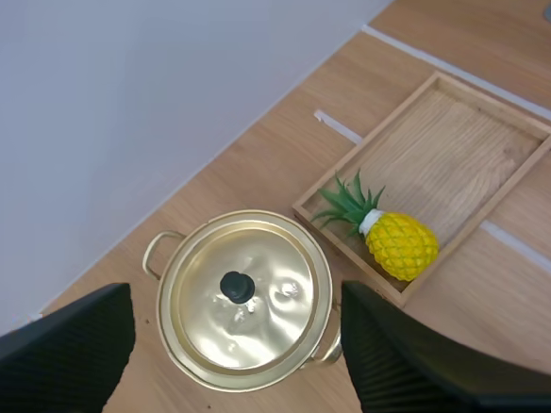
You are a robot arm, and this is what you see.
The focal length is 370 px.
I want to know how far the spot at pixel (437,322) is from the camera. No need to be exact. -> Roughly 36 cm.
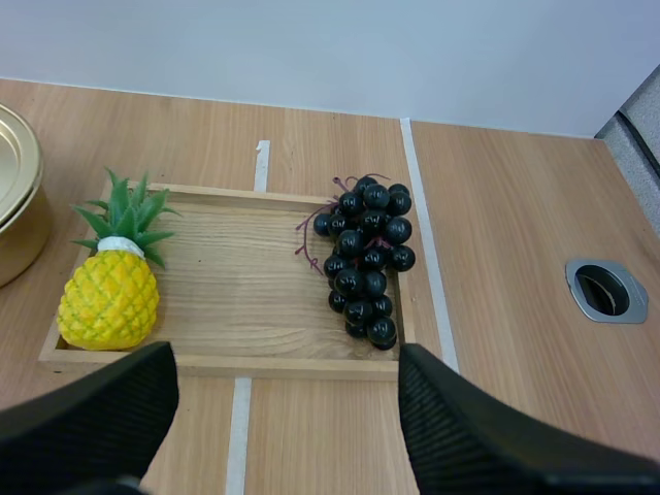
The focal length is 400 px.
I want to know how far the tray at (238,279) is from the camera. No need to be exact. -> Roughly 33 cm.
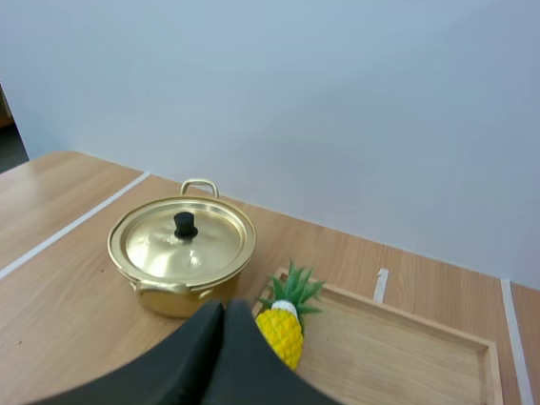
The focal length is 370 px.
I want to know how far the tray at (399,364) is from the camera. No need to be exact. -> Roughly 39 cm.
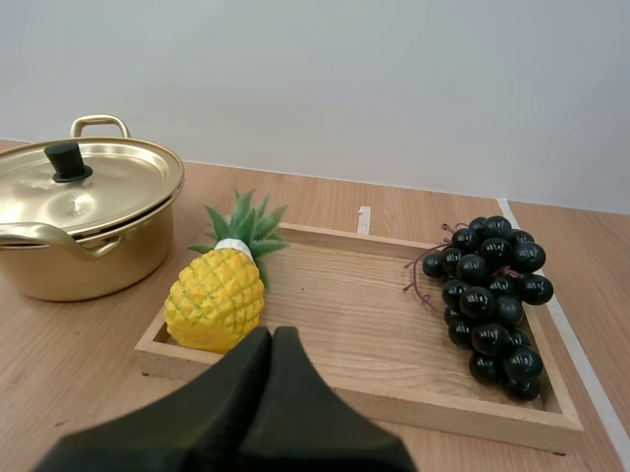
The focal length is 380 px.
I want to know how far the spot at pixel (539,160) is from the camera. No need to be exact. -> Roughly 43 cm.
